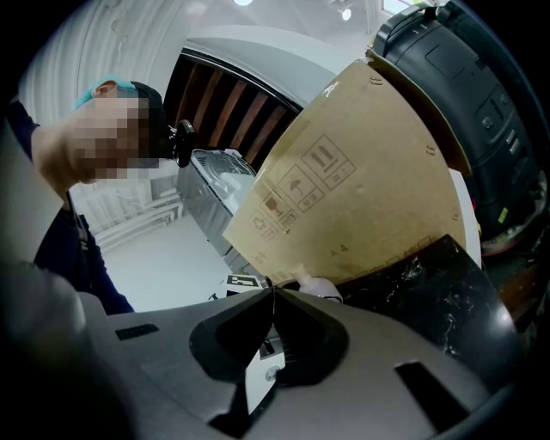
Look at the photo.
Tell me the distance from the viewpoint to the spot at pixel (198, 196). 89.7 centimeters
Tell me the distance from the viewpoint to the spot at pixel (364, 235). 19.4 centimeters
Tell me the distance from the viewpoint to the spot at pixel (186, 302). 167.3 centimeters
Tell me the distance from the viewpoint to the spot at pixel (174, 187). 179.8 centimeters
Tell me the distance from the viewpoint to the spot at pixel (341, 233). 21.1 centimeters
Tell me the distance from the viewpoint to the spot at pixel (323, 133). 15.6 centimeters
